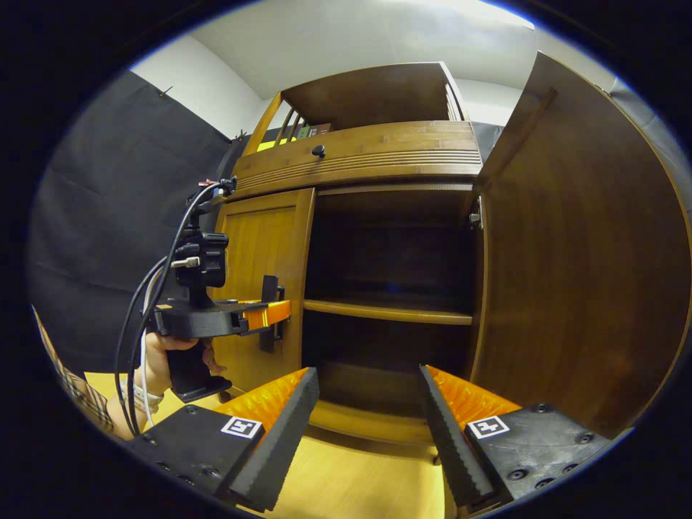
Q1. What's the z-distance of the surface at (332, 437) from the camera? I need it in centimeters. Just the number.
A1. 37.8

Q2. Need the farther of the surface at (474, 349) and the surface at (406, 101) from the camera.
A2. surface at (406, 101)

Q3. How far away does the surface at (561, 233) sit from the point where this was shot? I need it in centimeters. Just the number.
A3. 9.6

Q4. Please report the distance between the lens and the surface at (528, 202). I need it in centimeters. Just the number.
A4. 13.7

Q5. Which is closest to the camera between the surface at (397, 373) and the surface at (438, 144)?
A5. surface at (438, 144)

